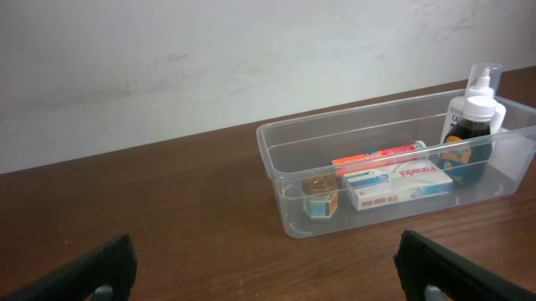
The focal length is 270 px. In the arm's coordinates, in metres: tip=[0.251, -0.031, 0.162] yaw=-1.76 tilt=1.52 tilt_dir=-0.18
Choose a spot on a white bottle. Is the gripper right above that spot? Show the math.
White bottle: pixel (481, 90)
Going straight down, the gripper lands: below the picture
Gap right in the picture ≈ 0.253 m
Gap up in the picture ≈ 0.255 m
Picture right, in the arm's axes = (cos(yaw), sin(yaw)) = (cos(-1.76), sin(-1.76)) = (-0.188, -0.982)
Picture up, in the arm's axes = (-sin(yaw), cos(yaw)) = (0.982, -0.188)
Move = gap right * picture right + gap up * picture up = 0.253 * (-0.188, -0.982) + 0.255 * (0.982, -0.188) = (0.203, -0.296) m
Goal = tip + move = (0.251, -0.031) + (0.203, -0.296) = (0.454, -0.327) m
Distance to move = sqrt(0.203^2 + (-0.296)^2) = 0.359 m
Lined up (within 0.02 m)? 0.359 >= 0.02, so no
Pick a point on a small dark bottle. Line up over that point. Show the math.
Small dark bottle: pixel (462, 162)
Going straight down, the gripper lands: below the picture
Gap right in the picture ≈ 0.203 m
Gap up in the picture ≈ 0.190 m
Picture right, in the arm's axes = (cos(yaw), sin(yaw)) = (cos(-1.76), sin(-1.76)) = (-0.188, -0.982)
Picture up, in the arm's axes = (-sin(yaw), cos(yaw)) = (0.982, -0.188)
Move = gap right * picture right + gap up * picture up = 0.203 * (-0.188, -0.982) + 0.190 * (0.982, -0.188) = (0.148, -0.235) m
Goal = tip + move = (0.251, -0.031) + (0.148, -0.235) = (0.399, -0.266) m
Distance to move = sqrt(0.148^2 + (-0.235)^2) = 0.278 m
Already lined up (within 0.02 m)? 0.278 >= 0.02, so no
